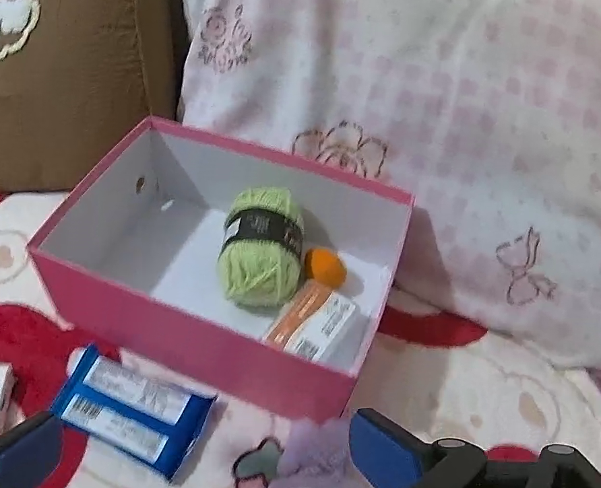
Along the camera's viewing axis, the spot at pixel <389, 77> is 0.448 m out.
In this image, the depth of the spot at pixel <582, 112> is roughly 0.397 m.
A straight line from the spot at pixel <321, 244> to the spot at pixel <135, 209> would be 0.209 m long.
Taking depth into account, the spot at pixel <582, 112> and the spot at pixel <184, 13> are 0.426 m apart.
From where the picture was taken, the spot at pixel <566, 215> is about 0.434 m away.
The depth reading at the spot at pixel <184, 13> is 0.521 m.
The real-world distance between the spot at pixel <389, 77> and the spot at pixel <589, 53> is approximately 0.196 m.
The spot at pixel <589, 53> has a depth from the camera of 0.376 m.
